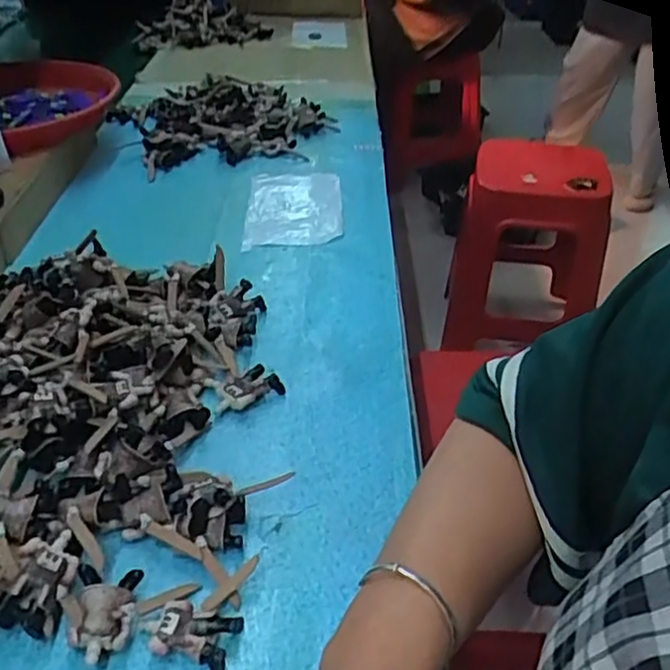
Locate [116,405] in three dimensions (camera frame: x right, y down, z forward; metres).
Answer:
(-0.170, 0.055, 0.539)

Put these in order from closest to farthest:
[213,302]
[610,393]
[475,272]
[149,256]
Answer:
[610,393]
[213,302]
[149,256]
[475,272]

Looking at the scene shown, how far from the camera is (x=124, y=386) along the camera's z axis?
1.794 feet

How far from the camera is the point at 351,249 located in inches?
32.05

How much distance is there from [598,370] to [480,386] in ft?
0.389

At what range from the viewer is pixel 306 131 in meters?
1.081

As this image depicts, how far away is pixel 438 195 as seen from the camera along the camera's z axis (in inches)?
98.29

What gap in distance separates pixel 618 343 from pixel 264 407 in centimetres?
31.3

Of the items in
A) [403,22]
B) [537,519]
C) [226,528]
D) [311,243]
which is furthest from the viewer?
[403,22]

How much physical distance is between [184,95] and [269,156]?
236 millimetres

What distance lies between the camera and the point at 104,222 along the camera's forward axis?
919mm

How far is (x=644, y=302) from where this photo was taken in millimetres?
346

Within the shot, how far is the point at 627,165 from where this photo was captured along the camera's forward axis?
8.602ft

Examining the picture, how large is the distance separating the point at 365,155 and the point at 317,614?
2.557 feet

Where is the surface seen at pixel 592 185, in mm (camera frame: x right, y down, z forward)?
(589, -341, 1586)

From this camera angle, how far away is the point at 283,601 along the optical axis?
1.444 ft

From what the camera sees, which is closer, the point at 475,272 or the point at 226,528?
the point at 226,528

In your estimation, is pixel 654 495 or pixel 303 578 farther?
pixel 303 578

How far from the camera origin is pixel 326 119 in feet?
3.741

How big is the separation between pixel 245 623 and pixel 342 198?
62.8 centimetres

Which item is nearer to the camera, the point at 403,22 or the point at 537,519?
the point at 537,519

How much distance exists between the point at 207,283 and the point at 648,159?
7.823 feet

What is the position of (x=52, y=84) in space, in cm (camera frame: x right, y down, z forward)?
(-45.8, -40.5, 112.1)
